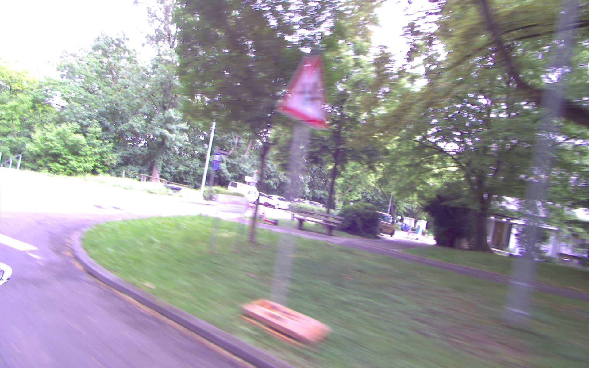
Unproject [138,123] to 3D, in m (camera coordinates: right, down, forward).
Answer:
(-14.21, -5.96, 27.33)

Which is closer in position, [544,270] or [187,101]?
[187,101]

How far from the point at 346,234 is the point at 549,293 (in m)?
8.80

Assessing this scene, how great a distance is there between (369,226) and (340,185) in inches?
742

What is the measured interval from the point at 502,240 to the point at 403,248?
735 inches

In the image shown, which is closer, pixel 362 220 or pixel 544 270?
pixel 544 270

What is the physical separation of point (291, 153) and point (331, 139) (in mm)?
2087

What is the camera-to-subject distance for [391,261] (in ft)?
27.8

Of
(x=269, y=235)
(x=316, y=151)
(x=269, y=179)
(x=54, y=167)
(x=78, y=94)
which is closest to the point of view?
(x=269, y=235)

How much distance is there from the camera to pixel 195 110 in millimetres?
8328

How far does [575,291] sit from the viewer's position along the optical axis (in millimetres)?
8884

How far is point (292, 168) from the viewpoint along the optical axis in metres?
17.1

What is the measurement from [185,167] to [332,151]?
69.2 ft

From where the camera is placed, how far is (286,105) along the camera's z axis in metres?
3.01

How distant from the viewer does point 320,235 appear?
12422 millimetres

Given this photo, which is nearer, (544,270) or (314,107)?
(314,107)

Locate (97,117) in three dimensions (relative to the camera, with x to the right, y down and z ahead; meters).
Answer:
(-17.47, -6.34, 26.71)

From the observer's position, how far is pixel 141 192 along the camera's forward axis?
1934 centimetres

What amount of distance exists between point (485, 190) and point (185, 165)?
2939 centimetres

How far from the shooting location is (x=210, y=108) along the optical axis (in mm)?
8055

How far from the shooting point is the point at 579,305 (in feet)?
20.4

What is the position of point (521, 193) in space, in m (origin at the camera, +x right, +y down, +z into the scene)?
(12.22, 0.06, 16.39)

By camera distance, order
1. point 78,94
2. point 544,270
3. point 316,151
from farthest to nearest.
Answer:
point 78,94 → point 316,151 → point 544,270
